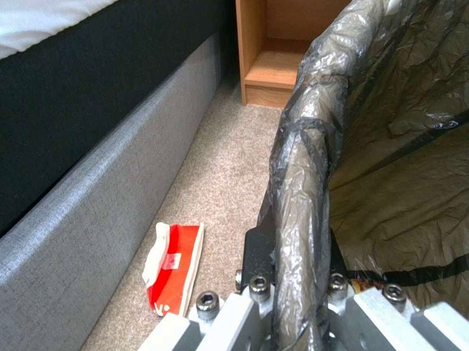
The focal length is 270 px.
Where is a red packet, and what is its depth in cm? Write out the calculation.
Position in the image: (173, 259)
Edges: (146, 261), (196, 273)
Apparent size = √((196 - 146)² + (273 - 261)²) = 51 px
Real size ≈ 10.1 cm
Distance from the camera = focal length · real size / apparent size = 270 · 10.1 / 51 = 53.5 cm
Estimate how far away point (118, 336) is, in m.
0.49
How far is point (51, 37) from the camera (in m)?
0.39
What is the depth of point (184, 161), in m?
0.73
